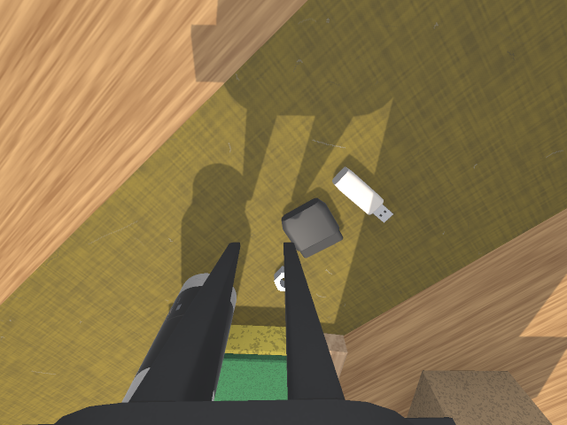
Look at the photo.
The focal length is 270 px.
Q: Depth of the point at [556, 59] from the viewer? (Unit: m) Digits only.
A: 0.146
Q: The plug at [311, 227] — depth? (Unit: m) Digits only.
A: 0.173
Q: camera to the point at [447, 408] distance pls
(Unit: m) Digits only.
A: 0.214
